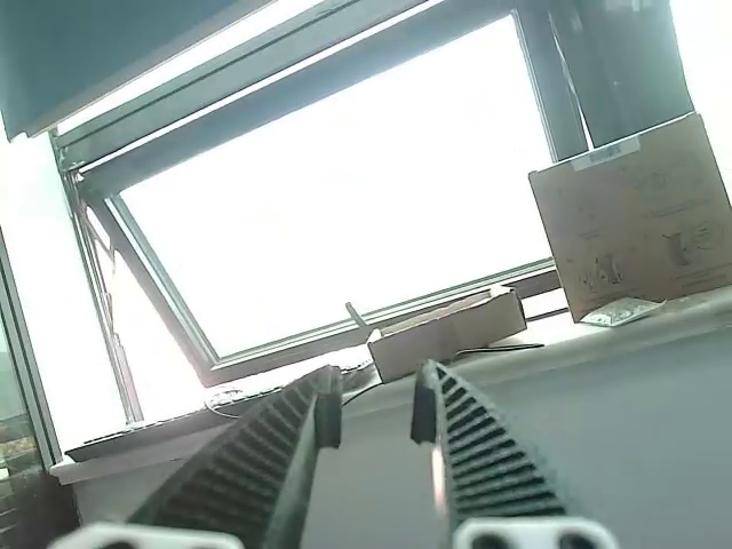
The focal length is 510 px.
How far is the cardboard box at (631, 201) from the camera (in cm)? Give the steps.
Physical span ≈ 18.4 cm
Edges: (612, 143), (664, 300)
Span in the image = sqrt((664 - 612)^2 + (300 - 143)^2) = 165 px
Depth = focal length * physical span / span in the image = 510 * 18.4 / 165 = 56.9 cm
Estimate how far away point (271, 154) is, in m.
0.924
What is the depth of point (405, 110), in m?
0.836
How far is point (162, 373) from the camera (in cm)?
104.0
